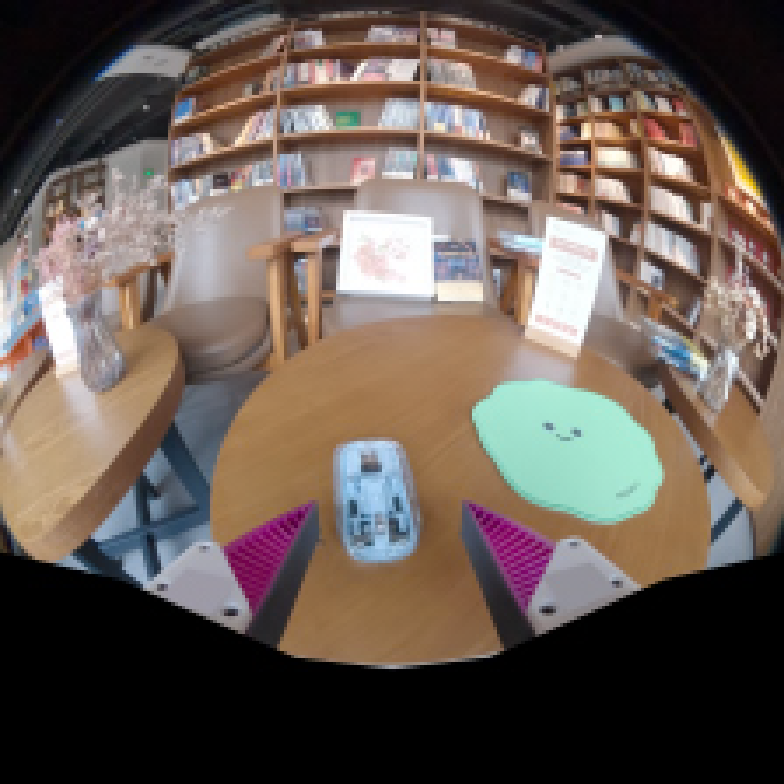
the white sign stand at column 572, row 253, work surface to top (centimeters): 20.6
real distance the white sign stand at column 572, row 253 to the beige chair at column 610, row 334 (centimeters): 65.8
